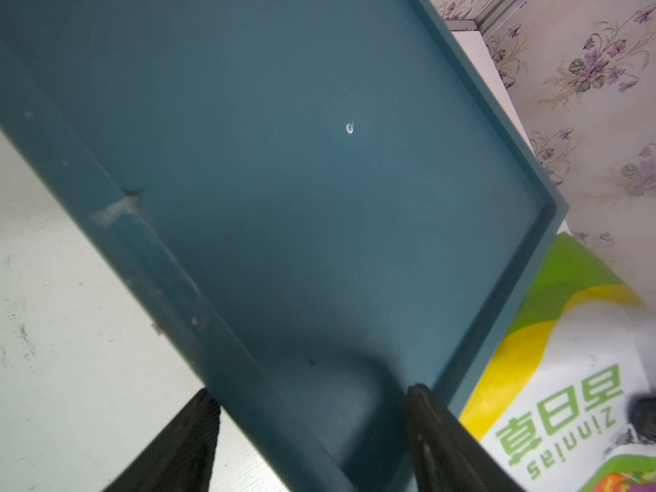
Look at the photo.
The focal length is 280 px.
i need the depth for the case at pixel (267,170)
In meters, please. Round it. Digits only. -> 0.10
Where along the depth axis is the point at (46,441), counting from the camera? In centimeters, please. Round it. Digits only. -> 21
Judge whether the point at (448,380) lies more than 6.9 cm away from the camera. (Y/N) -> Y
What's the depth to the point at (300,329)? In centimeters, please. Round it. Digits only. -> 9
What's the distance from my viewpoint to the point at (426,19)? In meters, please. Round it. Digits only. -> 0.15
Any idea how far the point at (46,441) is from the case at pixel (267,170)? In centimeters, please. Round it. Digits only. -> 29
